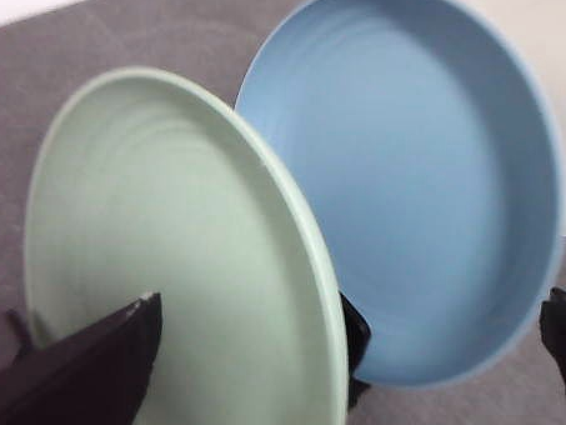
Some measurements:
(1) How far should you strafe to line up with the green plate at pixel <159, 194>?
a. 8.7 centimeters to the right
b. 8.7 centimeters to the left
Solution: b
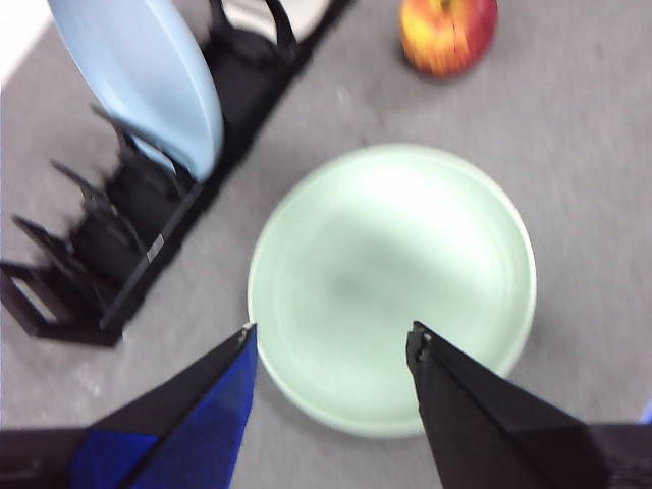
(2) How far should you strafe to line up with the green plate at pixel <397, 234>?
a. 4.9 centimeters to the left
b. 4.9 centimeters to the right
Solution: b
